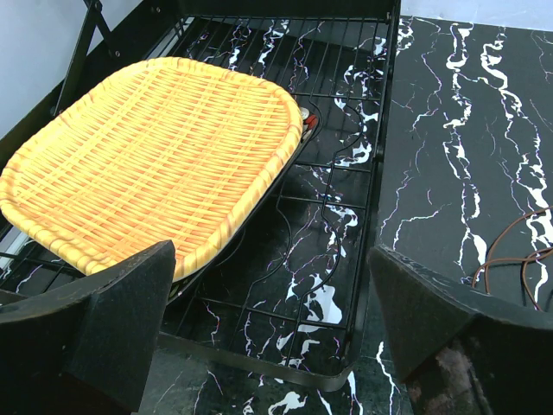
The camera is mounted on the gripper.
Question: How much farther than the point at [511, 332] is the point at [449, 338] from the camera? In centimetres, please.
Answer: 2.1 cm

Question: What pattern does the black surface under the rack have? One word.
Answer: Marbled

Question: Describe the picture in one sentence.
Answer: A yellow woven tray leans in a black wire rack on a black surface with white veins, with two dark gripper fingers at the bottom and some thin cables in view.

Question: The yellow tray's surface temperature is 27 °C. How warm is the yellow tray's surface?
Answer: 27 °C

Question: Of the point at [278, 104] and the point at [537, 153], is the latter farther from the camera? Reply YES or NO.
Answer: YES

Question: For this image, determine the depth of the point at [294, 59]. In centimetres, please.
Answer: 39.2 cm

Question: Please determine how far apart the point at [346, 247] and the woven orange tray at [147, 147] are. In centimetres, please.
Answer: 17.8 cm

